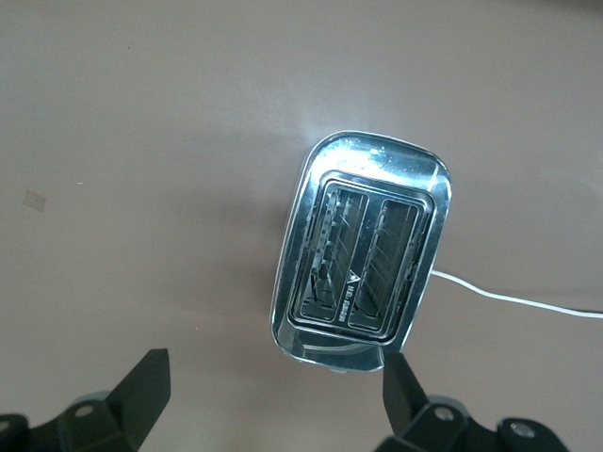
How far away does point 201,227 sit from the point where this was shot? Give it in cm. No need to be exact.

55 centimetres

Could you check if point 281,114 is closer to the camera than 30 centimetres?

No

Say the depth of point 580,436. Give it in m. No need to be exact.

0.63 metres

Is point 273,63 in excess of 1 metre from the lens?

No

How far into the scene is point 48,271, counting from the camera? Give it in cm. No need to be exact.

55 centimetres

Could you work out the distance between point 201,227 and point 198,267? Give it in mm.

63 millimetres

